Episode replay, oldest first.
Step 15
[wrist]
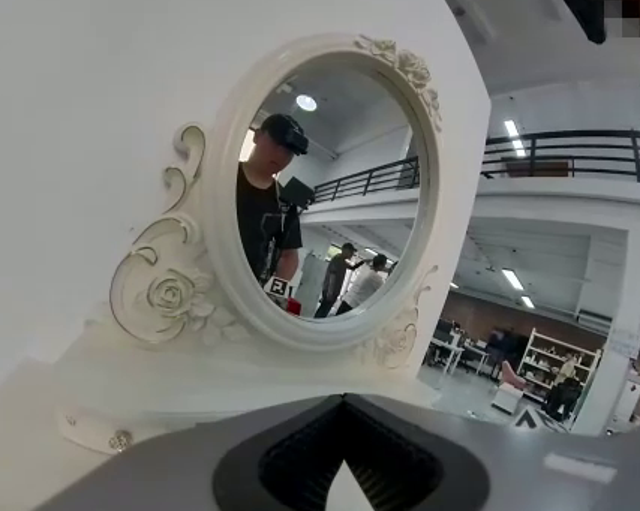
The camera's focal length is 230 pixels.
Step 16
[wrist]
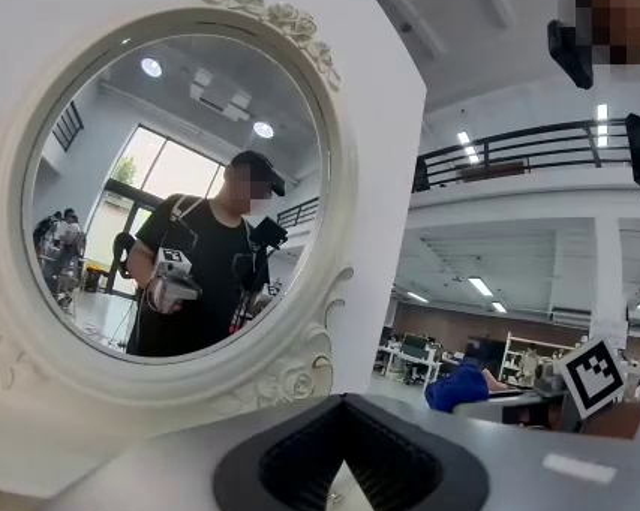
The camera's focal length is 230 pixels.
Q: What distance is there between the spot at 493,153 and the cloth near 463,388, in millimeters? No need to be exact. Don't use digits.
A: three thousand three hundred seventy-five millimetres
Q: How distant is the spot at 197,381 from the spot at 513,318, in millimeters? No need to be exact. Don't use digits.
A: five thousand eight hundred twenty-three millimetres
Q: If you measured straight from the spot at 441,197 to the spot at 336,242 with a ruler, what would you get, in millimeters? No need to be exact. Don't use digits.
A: two thousand six hundred four millimetres
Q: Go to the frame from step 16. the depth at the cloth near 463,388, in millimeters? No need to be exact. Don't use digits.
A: one hundred ninety-five millimetres
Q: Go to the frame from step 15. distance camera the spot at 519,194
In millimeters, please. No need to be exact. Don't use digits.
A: one thousand nine hundred seventy-two millimetres
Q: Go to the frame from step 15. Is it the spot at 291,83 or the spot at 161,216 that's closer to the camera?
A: the spot at 161,216
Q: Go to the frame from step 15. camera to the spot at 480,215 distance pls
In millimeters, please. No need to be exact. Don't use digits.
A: two thousand three hundred seventy millimetres
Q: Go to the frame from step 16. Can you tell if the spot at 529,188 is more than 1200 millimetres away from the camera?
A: yes
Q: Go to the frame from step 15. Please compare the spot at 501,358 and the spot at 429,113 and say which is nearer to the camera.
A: the spot at 429,113
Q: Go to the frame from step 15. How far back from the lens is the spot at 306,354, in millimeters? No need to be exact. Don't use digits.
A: four hundred ten millimetres
